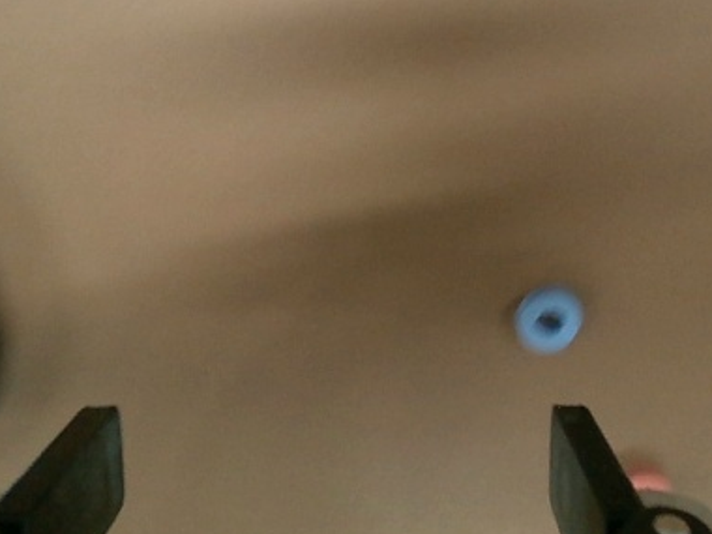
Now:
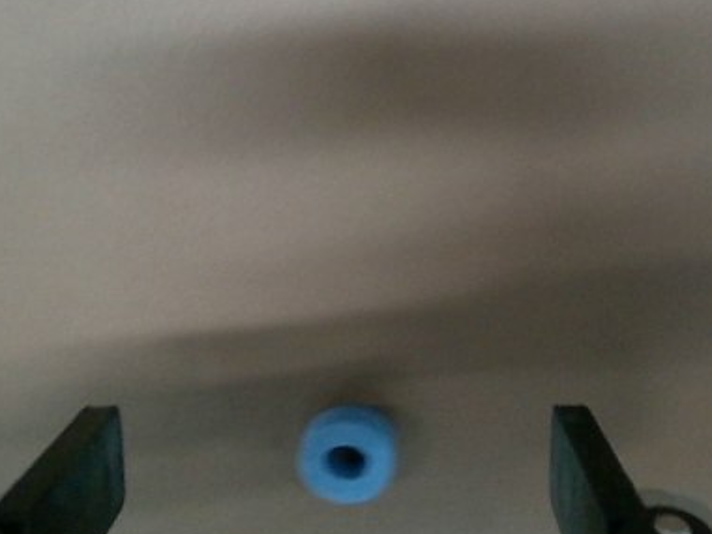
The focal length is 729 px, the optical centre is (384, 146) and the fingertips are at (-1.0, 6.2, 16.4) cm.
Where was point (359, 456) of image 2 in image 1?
[556, 319]
